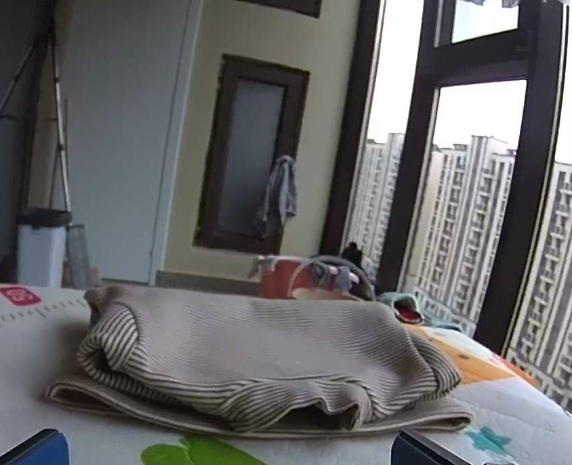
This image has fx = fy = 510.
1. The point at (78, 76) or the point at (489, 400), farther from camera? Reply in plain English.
The point at (78, 76) is further away.
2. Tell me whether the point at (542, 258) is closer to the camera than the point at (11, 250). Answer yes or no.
yes
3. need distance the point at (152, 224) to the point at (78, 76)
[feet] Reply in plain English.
That's roughly 2.7 feet.
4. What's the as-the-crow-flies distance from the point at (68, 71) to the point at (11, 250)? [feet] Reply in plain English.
Around 2.9 feet, point to point.
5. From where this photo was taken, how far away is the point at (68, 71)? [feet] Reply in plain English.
Depth: 7.2 feet.
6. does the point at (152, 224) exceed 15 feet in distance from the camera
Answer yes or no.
no
